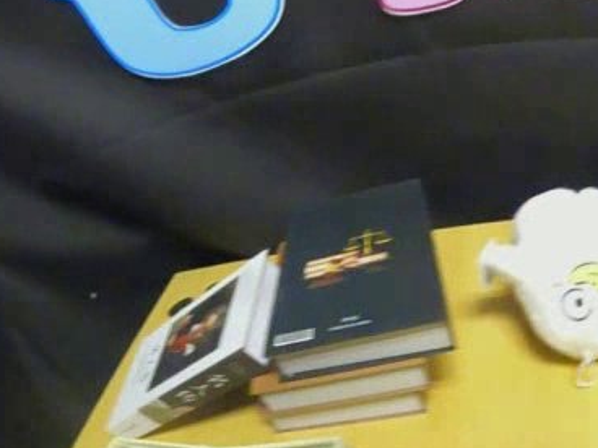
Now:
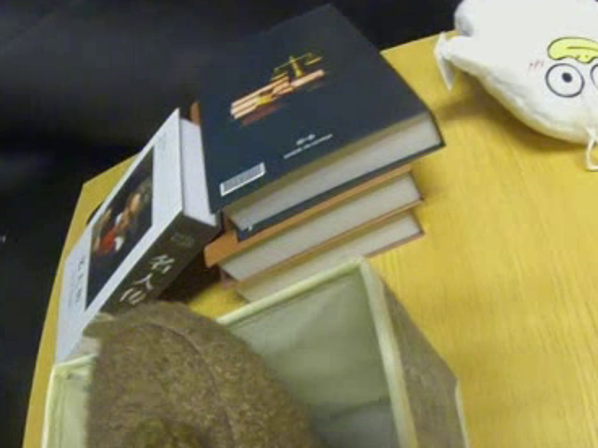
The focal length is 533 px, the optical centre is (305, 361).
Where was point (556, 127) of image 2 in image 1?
[558, 344]
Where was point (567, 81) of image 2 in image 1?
[578, 306]
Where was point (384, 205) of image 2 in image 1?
[397, 383]
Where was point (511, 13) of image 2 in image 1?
[557, 226]
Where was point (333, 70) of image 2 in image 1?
[394, 256]
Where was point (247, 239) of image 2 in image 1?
[286, 382]
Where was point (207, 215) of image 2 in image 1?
[260, 356]
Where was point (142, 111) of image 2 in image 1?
[241, 224]
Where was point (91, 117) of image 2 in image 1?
[198, 219]
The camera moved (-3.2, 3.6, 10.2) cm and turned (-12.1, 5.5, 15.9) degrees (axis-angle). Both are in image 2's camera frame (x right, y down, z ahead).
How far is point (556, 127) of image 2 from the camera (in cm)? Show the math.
In image 1: (558, 344)
Lens distortion: too large to triangulate
Depth ~ 34.1 cm
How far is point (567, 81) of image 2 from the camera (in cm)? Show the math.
In image 1: (578, 306)
Lens distortion: too large to triangulate
Depth ~ 31.2 cm
